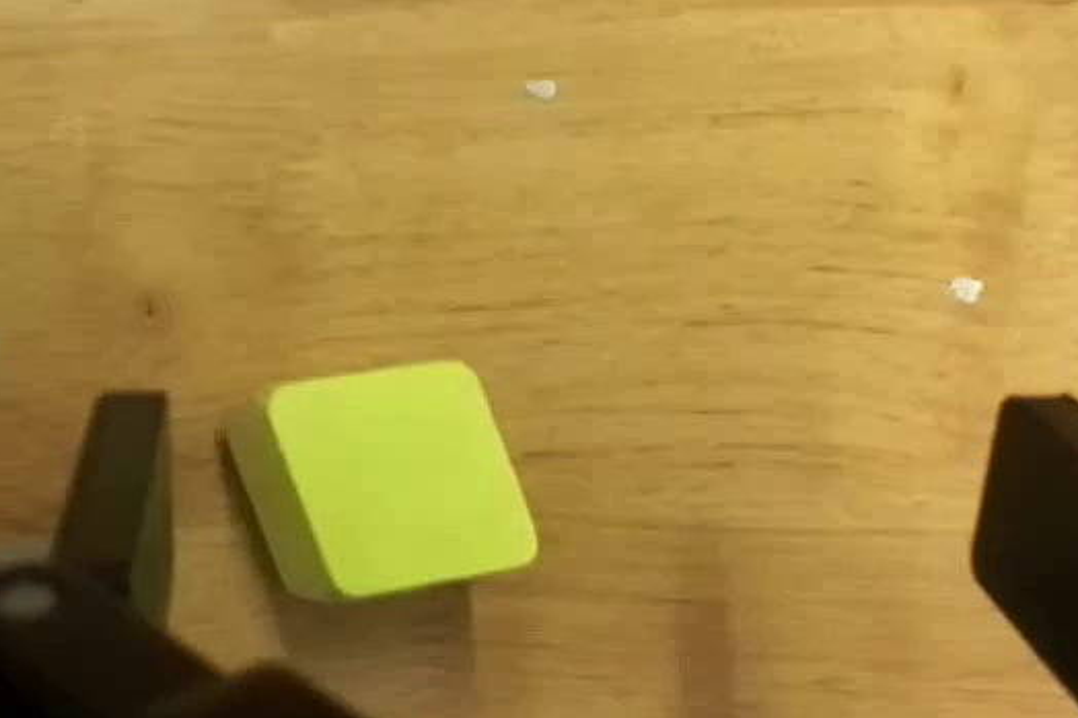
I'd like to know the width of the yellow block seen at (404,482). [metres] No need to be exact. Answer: About 0.04 m across.
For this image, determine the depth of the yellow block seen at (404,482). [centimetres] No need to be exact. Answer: About 21 cm from the camera.
